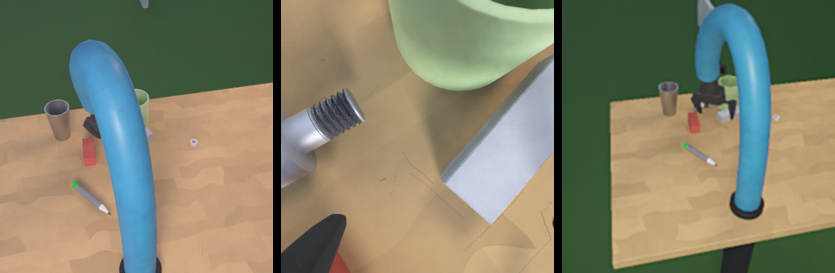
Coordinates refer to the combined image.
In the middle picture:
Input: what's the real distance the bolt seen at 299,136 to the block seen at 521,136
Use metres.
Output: ~0.108 m.
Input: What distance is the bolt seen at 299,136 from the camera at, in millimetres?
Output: ~137 mm.
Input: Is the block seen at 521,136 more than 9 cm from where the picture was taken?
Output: Yes.
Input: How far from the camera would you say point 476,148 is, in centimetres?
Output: ~14.0 cm.
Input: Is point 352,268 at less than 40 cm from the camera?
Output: Yes.
